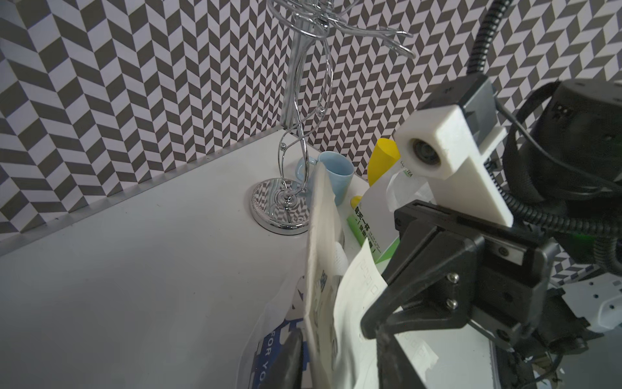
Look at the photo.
<question>What's the range from the camera to the spot at (278,26) in cm?</question>
<answer>51.2 centimeters</answer>
<question>what is distance of the spot at (223,197) to the camera
(Unit: cm)</question>
<answer>45.4 centimeters</answer>
<question>What is the depth value of the spot at (290,246) in cm?</question>
<answer>42.9 centimeters</answer>
<question>The spot at (236,64) to the spot at (278,26), how far in cm?</question>
<answer>14.7 centimeters</answer>
<question>Please report the distance between the lens and the spot at (479,152). (Unit: cm)</question>
<answer>11.5 centimeters</answer>
<question>Measure the straight-line distance from the spot at (149,316) to the spot at (223,197). (Unit: cm)</question>
<answer>22.9 centimeters</answer>
<question>Depth ordering question: the spot at (236,64) in front of the spot at (149,316) relative to the camera? Return a boolean.</question>
<answer>False</answer>
<question>is the spot at (266,273) further away than 63 centimeters from cam
Return a boolean.</question>
<answer>False</answer>
